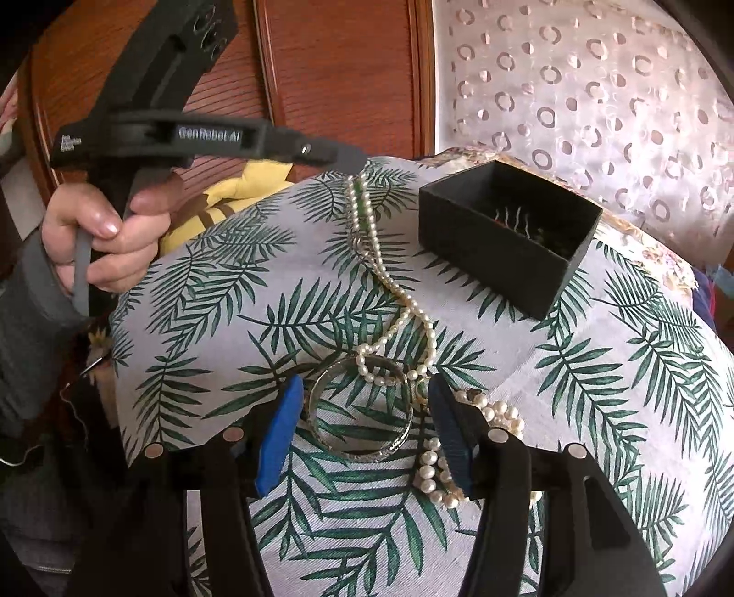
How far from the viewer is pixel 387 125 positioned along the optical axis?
1.020 meters

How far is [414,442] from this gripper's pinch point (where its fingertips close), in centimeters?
4.1

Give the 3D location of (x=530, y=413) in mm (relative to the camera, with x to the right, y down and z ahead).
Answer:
(94, 59, 134)

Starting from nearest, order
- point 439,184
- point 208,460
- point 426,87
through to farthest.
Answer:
point 208,460, point 439,184, point 426,87

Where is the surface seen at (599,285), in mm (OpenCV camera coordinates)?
(213, -22, 192)

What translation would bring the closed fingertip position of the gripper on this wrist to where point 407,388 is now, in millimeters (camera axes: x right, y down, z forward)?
(23, 9, 28)

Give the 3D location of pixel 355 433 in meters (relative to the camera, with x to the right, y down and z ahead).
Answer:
(-0.006, 0.066, 0.142)

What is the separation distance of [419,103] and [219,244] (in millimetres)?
1239

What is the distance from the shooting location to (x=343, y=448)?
5.37 inches

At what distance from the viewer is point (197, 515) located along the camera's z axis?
10.5 cm

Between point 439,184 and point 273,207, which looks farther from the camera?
point 273,207

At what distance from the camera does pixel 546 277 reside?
15.2 cm

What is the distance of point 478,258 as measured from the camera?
19.5 centimetres

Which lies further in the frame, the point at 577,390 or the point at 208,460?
the point at 577,390

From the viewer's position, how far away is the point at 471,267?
0.677 ft

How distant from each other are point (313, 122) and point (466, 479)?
1.024 metres

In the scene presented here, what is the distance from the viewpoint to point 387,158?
42.2cm

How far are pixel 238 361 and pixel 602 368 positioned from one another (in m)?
0.256

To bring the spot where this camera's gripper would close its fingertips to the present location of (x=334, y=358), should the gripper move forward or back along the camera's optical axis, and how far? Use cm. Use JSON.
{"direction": "forward", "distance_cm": 4.6}

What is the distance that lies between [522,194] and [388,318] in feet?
0.639

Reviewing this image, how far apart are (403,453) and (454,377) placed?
55mm

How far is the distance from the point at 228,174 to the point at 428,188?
0.780m

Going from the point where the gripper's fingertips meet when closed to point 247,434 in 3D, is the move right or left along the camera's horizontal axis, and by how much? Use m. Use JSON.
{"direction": "left", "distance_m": 0.038}

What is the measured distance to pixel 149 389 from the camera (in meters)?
0.167

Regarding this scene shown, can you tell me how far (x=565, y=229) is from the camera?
215 mm

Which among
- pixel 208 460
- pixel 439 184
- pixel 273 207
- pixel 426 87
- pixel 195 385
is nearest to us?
pixel 208 460

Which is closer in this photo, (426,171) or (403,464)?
(403,464)
